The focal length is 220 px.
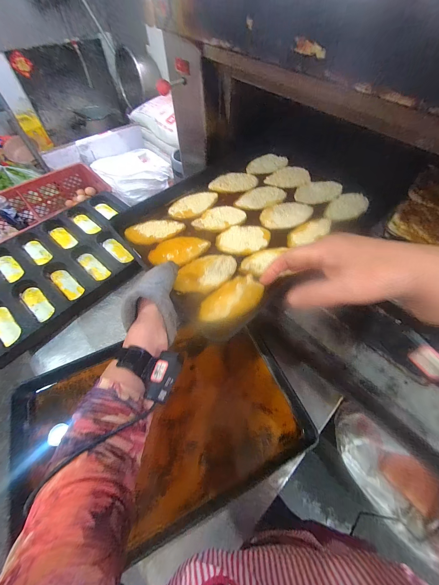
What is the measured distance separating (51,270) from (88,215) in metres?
0.28

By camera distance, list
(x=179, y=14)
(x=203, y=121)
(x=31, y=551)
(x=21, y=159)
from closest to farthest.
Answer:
(x=31, y=551)
(x=179, y=14)
(x=203, y=121)
(x=21, y=159)

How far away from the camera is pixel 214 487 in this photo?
0.47 metres

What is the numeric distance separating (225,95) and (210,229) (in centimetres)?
36.5

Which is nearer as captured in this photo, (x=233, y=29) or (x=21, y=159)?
(x=233, y=29)

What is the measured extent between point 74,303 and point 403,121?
0.85 meters

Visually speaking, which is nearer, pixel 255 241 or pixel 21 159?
pixel 255 241

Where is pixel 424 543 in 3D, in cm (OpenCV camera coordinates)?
(70.5, 86.4, 76.5)

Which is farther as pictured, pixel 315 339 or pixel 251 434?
pixel 251 434

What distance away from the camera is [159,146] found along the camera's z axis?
1789 millimetres

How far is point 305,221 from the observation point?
1.852ft

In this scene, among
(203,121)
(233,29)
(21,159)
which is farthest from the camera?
(21,159)

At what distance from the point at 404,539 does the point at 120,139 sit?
7.113 feet

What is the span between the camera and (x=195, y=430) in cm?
52.8

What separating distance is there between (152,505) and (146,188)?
3.817 ft

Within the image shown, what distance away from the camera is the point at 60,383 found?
1.869ft

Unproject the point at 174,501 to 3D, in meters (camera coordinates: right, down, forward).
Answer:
(-0.093, 0.427, 0.454)

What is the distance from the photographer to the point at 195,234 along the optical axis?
546 mm

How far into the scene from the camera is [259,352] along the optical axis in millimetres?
603

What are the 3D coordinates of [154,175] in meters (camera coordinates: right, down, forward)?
(-0.319, -0.577, 1.091)

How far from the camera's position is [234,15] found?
38.7 centimetres

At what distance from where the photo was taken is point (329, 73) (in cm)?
33.9

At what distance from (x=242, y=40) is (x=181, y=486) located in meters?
0.88
